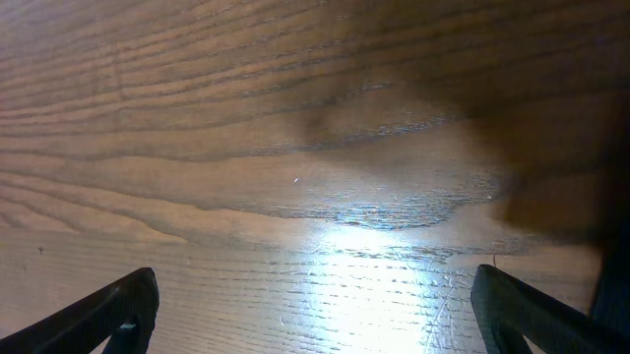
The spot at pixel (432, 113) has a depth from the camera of 11.4 cm.
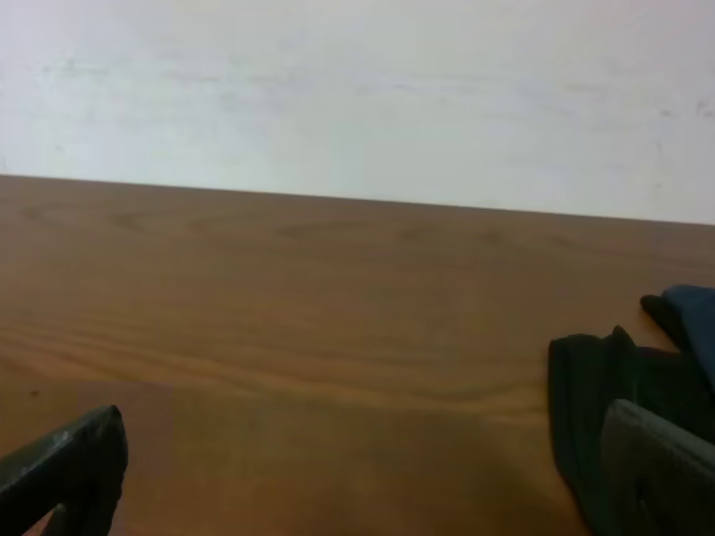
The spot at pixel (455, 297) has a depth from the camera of 43.4 cm.
